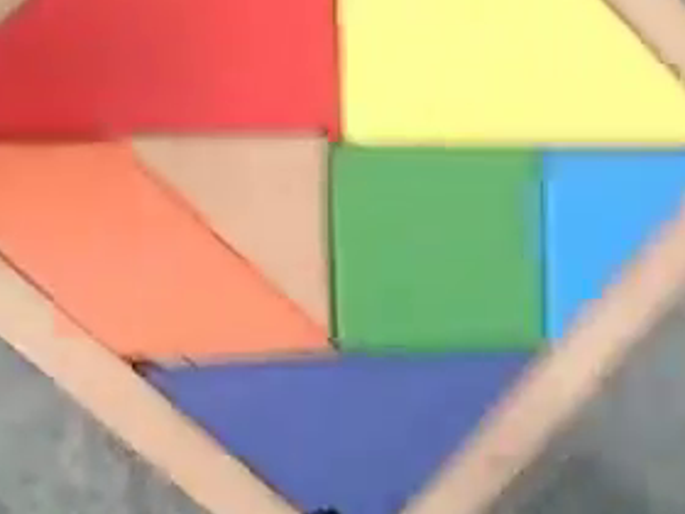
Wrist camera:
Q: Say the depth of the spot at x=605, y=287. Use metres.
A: 0.195
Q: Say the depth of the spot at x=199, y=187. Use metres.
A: 0.187
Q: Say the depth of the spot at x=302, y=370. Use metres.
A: 0.190
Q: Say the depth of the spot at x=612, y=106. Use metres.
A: 0.196
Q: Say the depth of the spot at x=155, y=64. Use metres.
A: 0.186
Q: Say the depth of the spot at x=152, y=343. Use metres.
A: 0.184
